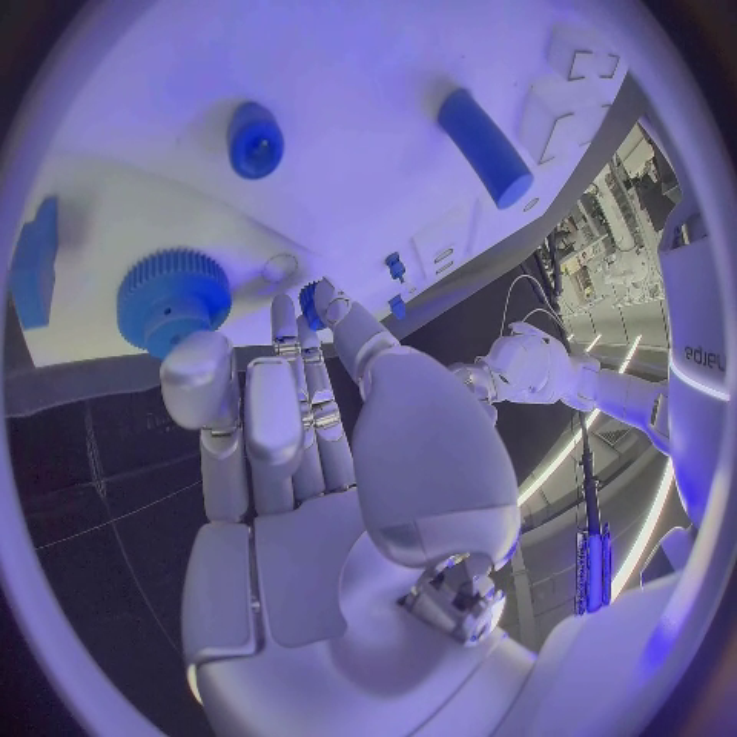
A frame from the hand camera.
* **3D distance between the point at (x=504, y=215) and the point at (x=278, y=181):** 23.6 cm
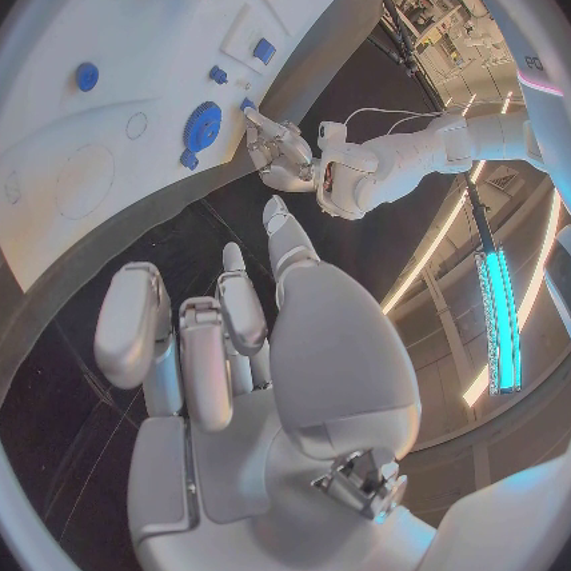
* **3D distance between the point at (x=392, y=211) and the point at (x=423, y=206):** 28.1 cm
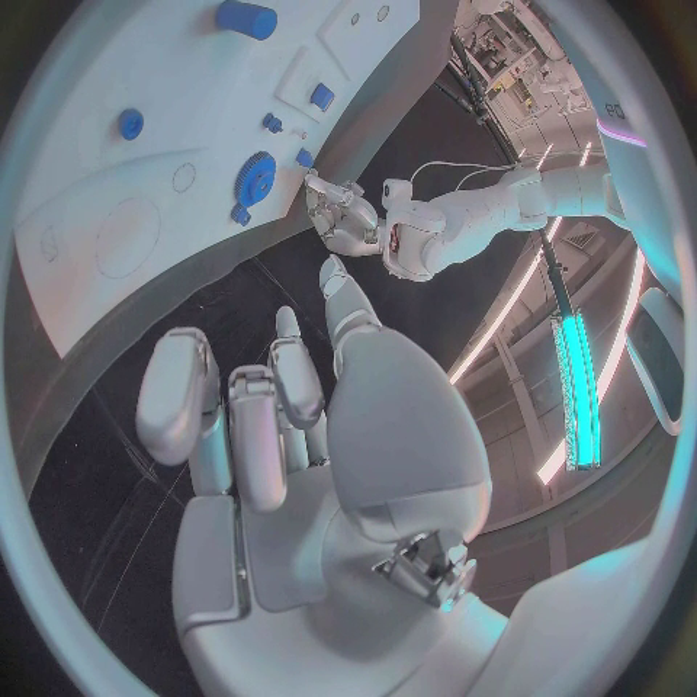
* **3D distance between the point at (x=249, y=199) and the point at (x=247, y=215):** 2.0 cm
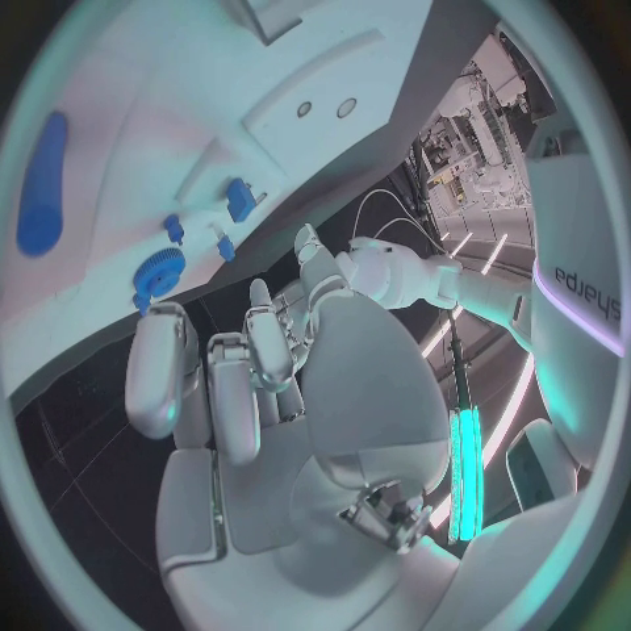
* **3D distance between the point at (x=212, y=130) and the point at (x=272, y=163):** 7.9 cm
